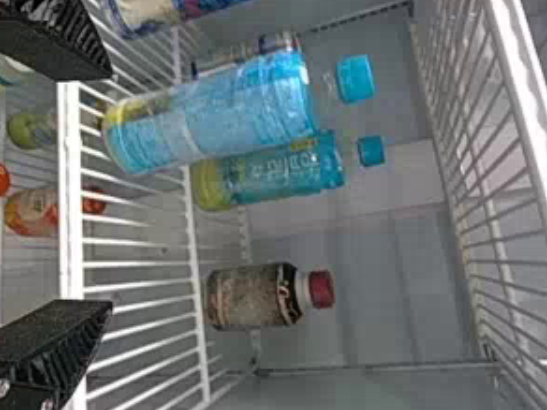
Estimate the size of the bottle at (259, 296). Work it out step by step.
Physical span ≈ 12.9 cm
Edge pixels: (205, 302), (332, 289)
Span in the image = sqrt((332 - 205)^2 + (302 - 289)^2) = 128 px
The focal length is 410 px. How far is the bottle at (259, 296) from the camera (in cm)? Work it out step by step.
Distance from the camera = focal length * physical span / span in the image = 410 * 12.9 / 128 = 41.3 cm
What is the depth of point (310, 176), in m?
0.41
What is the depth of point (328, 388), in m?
0.44
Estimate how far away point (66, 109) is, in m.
0.29
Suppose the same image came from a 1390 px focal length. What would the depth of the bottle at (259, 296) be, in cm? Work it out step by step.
Distance from the camera = focal length * physical span / span in the image = 1390 * 12.9 / 128 = 140.1 cm
